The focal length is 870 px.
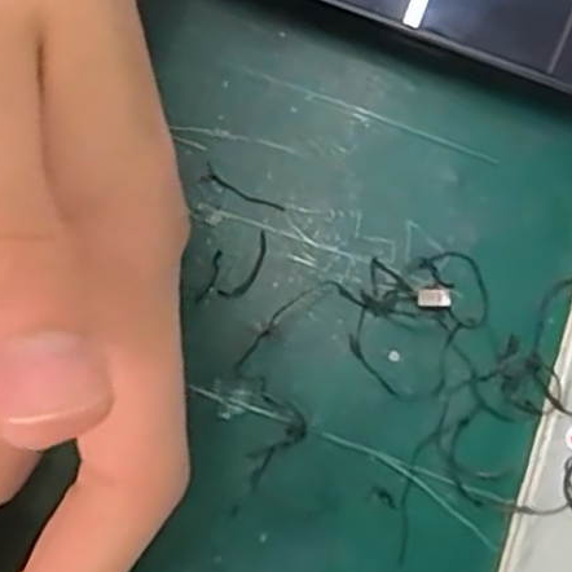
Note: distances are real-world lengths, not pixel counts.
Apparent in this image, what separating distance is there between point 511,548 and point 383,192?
0.09m

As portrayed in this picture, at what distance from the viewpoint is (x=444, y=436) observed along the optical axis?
0.702 ft

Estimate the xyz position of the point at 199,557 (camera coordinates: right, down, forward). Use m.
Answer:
(-0.019, 0.062, 0.212)

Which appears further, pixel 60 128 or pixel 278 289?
pixel 278 289

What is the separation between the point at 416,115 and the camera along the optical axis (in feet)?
0.77

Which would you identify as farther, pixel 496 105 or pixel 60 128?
pixel 496 105

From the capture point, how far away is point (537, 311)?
0.719ft

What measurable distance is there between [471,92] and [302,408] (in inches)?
3.82

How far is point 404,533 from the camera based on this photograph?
0.21m

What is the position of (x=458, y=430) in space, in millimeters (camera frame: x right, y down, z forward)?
(42, 35, 214)

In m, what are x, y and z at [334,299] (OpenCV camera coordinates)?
(0.013, 0.003, 0.223)

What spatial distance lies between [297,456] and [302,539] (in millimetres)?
19

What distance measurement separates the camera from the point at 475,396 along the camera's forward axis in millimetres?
215

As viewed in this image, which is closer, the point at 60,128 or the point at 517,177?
the point at 60,128

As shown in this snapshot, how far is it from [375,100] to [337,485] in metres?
0.10

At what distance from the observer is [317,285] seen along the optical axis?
224 mm

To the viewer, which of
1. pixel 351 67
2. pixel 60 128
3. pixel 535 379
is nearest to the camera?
pixel 60 128

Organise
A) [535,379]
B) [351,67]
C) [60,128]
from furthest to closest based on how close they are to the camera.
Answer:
[351,67] → [535,379] → [60,128]

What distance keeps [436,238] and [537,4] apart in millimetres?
69

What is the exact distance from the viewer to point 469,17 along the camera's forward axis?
22.3cm

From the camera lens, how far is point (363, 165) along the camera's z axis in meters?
0.23

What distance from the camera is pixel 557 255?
22.2cm
